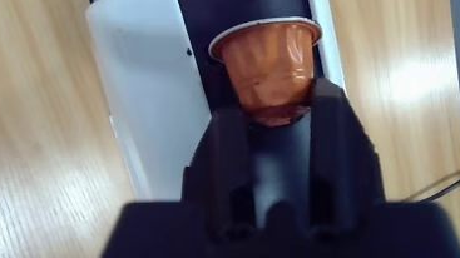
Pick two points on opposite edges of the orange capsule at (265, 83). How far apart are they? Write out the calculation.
Actual span ≈ 3.2 cm
Endpoints: (265, 20), (265, 124)
Span in the image = 124 - 20 = 104 px
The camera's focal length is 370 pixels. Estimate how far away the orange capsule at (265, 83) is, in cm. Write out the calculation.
Distance = focal length × actual span / span in the image = 370 × 3.2 / 104 = 11.4 cm
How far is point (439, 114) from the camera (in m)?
0.489
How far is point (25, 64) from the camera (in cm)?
28.1
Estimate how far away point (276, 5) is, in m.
0.133
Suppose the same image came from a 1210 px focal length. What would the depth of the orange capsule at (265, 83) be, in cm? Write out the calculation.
Distance = focal length × actual span / span in the image = 1210 × 3.2 / 104 = 37.2 cm
